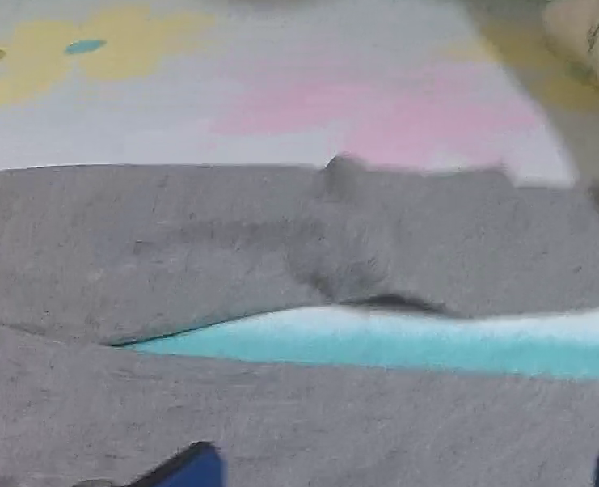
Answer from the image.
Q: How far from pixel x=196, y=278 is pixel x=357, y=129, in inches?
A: ~8.3 inches
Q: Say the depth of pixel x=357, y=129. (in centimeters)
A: ~50.1 centimeters
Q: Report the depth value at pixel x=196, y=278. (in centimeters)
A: ~36.2 centimeters
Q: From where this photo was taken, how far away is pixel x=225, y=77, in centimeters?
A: ~57.3 centimeters
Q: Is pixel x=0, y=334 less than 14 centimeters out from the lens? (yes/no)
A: no
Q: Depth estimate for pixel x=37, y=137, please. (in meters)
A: ~0.492 meters
